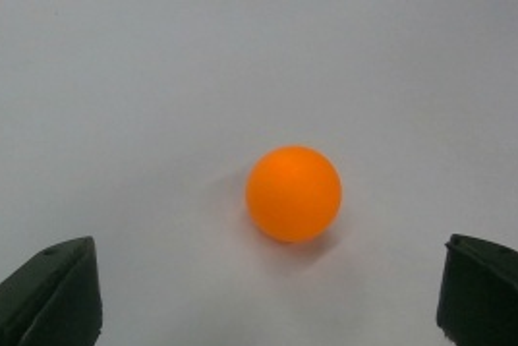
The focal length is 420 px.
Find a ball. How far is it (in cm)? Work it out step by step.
Pixel: (292, 194)
Endpoints: (293, 145), (293, 244)
Size in pixels = 244 - 145 = 99 px
Physical size ≈ 4.0 cm
Distance = focal length × physical size / size in pixels = 420 × 4.0 / 99 = 17.0 cm
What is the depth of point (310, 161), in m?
0.17
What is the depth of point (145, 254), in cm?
17.5
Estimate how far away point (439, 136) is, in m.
0.24
